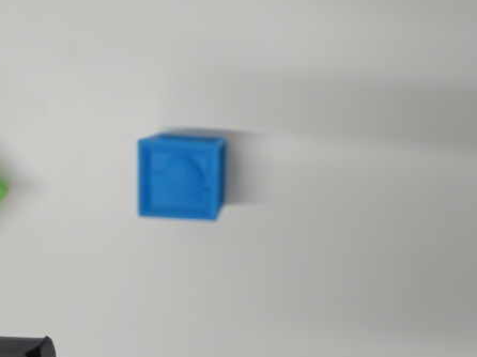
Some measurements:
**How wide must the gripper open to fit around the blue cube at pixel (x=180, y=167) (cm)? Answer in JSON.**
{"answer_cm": 5.7}

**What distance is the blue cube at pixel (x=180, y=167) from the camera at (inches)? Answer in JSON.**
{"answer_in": 14.4}

